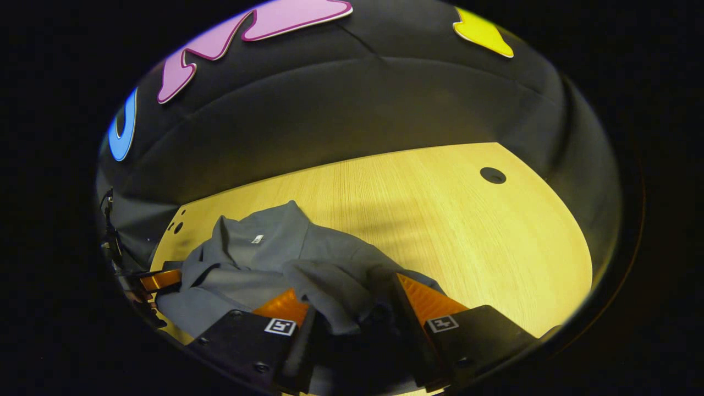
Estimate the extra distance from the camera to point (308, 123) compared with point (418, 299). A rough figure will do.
19cm
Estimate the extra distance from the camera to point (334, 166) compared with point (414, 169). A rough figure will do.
6cm
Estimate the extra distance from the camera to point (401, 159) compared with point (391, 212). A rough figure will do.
10cm
